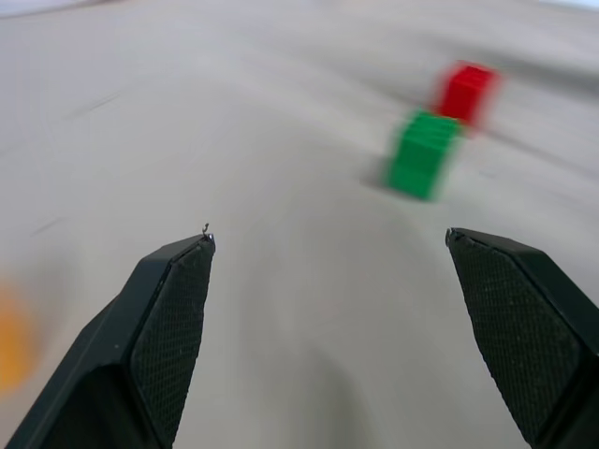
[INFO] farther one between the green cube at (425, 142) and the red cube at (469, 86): the red cube
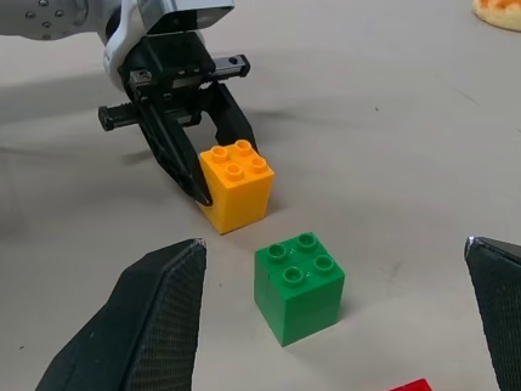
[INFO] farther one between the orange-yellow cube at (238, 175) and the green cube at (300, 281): the orange-yellow cube
